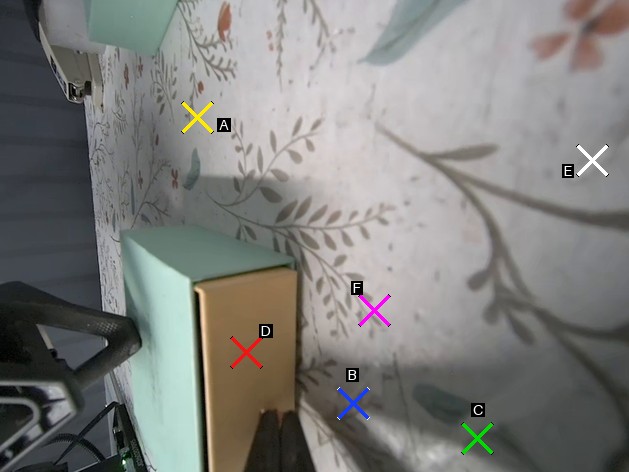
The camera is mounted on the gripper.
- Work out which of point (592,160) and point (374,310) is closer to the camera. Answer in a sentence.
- Between point (374,310) and point (592,160), the nearer to the camera turns out to be point (592,160).
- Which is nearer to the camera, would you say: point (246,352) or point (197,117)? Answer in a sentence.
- In the comparison between point (246,352) and point (197,117), the closer to the camera is point (246,352).
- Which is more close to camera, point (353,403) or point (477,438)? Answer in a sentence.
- Comparing point (353,403) with point (477,438), the nearer to the camera is point (477,438).
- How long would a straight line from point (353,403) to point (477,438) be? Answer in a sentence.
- distance from point (353,403) to point (477,438) is roughly 3.2 cm
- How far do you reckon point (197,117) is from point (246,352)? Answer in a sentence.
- The distance from point (197,117) to point (246,352) is 11.0 cm.
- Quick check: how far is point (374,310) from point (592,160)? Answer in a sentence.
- Measured in 3D, the distance from point (374,310) to point (592,160) is 4.8 cm.
